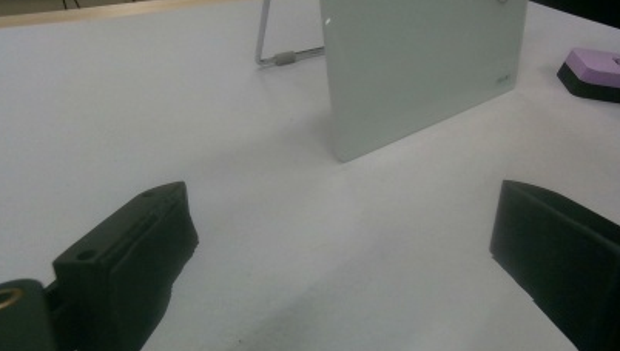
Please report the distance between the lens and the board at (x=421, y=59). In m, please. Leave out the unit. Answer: 0.230
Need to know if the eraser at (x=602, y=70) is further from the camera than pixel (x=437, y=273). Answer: Yes.
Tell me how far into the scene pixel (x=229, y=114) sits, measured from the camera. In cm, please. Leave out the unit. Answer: 24.6
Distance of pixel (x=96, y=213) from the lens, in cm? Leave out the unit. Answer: 17.4
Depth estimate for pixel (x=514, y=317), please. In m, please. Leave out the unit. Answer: 0.154
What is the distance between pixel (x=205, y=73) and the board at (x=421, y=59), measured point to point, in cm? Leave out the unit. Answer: 17.6
